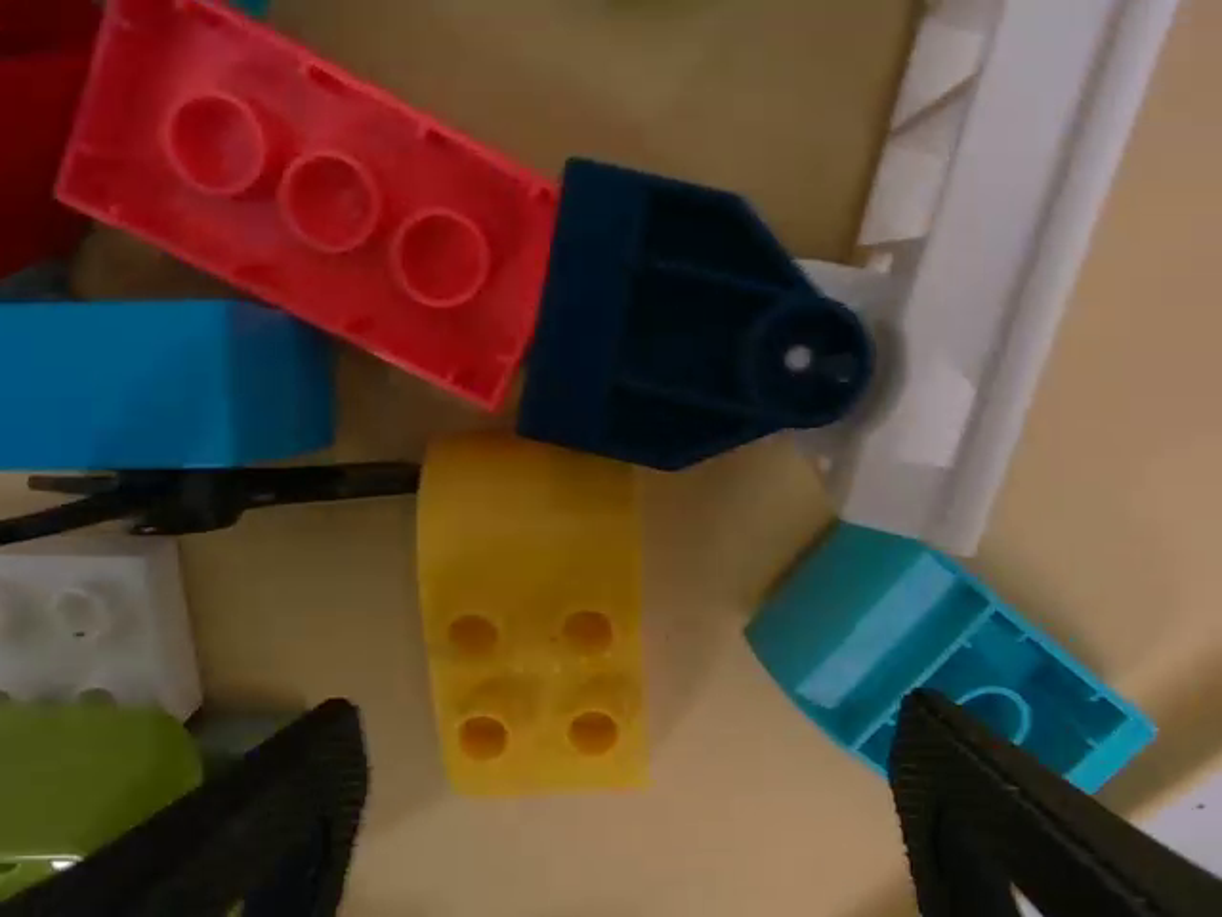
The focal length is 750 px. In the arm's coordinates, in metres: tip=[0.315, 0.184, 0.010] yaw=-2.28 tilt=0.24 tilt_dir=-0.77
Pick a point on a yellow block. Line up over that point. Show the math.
Yellow block: at (537, 629)
Where the gripper would land: (629, 676)
Offset right in the image ≈ -0.014 m
Offset up in the image ≈ 0.008 m
Image right, in the arm's axes = (cos(yaw), sin(yaw)) = (cos(-2.28), sin(-2.28)) = (-0.651, -0.759)
Image up, in the arm's axes = (-sin(yaw), cos(yaw)) = (0.759, -0.651)
Move = offset right * image right + offset up * image up = -0.014 * (-0.651, -0.759) + 0.008 * (0.759, -0.651) = (0.015, 0.005) m
Goal = tip + move = (0.315, 0.184) + (0.015, 0.005) = (0.330, 0.189) m
Length of the move = sqrt(0.015^2 + 0.005^2) = 0.016 m
Lined up before the move (within 0.02 m)? 0.016 < 0.02, so yes
